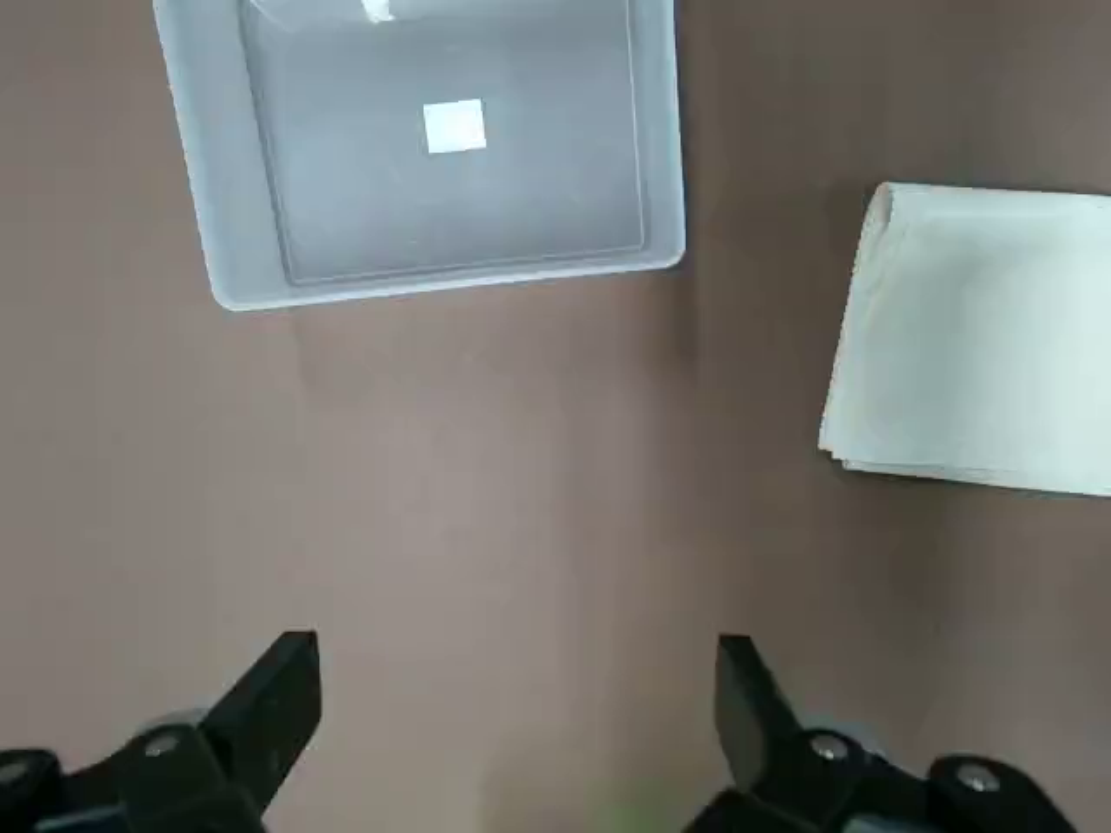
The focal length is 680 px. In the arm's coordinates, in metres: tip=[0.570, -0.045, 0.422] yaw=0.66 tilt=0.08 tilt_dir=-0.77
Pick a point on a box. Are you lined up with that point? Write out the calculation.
Box: pixel (436, 280)
Going straight down, the gripper lands at: (551, 381)
Offset right in the picture ≈ -0.080 m
Offset up in the picture ≈ 0.084 m
Picture right, in the arm's axes = (cos(yaw), sin(yaw)) = (cos(0.66), sin(0.66)) = (0.790, 0.613)
Picture up, in the arm's axes = (-sin(yaw), cos(yaw)) = (-0.613, 0.790)
Move = offset right × picture right + offset up × picture up = -0.080 × (0.790, 0.613) + 0.084 × (-0.613, 0.790) = (-0.115, 0.017) m
Goal = tip + move = (0.570, -0.045) + (-0.115, 0.017) = (0.455, -0.028) m
Length of the move = √((-0.115)² + 0.017²) = 0.116 m
Lined up (within 0.02 m)? 0.116 ≥ 0.02, so no
